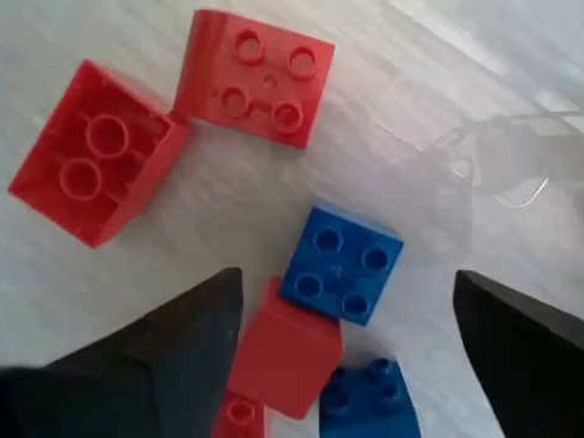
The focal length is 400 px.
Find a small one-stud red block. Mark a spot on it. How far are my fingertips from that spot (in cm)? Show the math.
Where the fingertips would meet: at (351, 284), depth: about 10.9 cm
Small one-stud red block: at (290, 347), depth: about 12.5 cm
Ahead = object depth - fingertip depth = 12.5 - 10.9 = 1.6 cm
Right of the fingertips: about -1.8 cm
Down from the fingertips: about 2.2 cm
Straight-line distance = sqrt(ahead^2 + right^2 + down^2) = sqrt(1.6^2 + (-1.8)^2 + 2.2^2) = 3.3 cm
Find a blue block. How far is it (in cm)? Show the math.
Pixel: (347, 251)
Opposite edges: (297, 246), (385, 284)
Span in pixels = sqrt((385 - 297)^2 + (284 - 246)^2) = 96 px
Actual span: about 3.1 cm
Depth = focal length * actual span / span in pixels = 400 * 3.1 / 96 = 12.9 cm
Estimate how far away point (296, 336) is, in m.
0.124
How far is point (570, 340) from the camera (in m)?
0.067
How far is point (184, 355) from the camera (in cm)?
6.6
